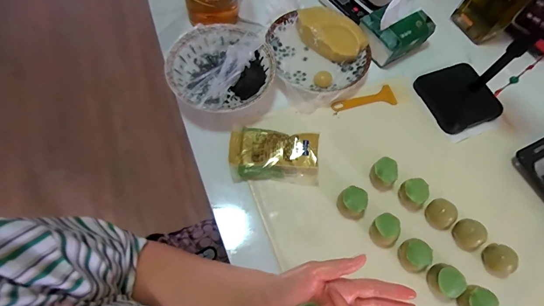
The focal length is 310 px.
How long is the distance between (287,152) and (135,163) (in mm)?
1089

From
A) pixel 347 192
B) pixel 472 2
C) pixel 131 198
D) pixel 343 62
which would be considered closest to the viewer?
pixel 347 192

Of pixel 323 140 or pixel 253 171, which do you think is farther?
pixel 323 140

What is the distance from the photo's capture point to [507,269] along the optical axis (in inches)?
16.78

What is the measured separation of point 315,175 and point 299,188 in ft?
0.11

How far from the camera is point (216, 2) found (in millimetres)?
532

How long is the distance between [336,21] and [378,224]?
0.36 m

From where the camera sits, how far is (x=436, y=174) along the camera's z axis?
20.04 inches

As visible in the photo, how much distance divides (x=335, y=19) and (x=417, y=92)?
20.0cm

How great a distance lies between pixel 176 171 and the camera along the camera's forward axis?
1340mm

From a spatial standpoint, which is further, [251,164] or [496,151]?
[496,151]

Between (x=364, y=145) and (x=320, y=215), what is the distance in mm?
147

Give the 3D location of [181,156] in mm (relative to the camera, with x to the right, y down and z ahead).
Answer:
(-394, 16, 1338)

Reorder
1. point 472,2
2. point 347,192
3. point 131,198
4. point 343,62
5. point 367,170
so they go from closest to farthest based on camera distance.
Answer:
1. point 347,192
2. point 367,170
3. point 343,62
4. point 472,2
5. point 131,198

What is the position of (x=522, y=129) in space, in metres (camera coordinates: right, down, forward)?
(0.435, -0.041, 0.532)

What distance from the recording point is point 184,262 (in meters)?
0.38

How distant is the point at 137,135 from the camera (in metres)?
1.37

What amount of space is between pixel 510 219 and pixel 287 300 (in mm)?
391

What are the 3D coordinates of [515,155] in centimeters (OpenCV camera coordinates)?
(40.7, 0.4, 51.3)

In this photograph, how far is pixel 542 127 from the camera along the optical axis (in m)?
0.53

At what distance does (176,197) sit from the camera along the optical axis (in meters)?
1.33

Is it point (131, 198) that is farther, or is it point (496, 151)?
point (131, 198)

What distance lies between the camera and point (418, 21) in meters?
0.56
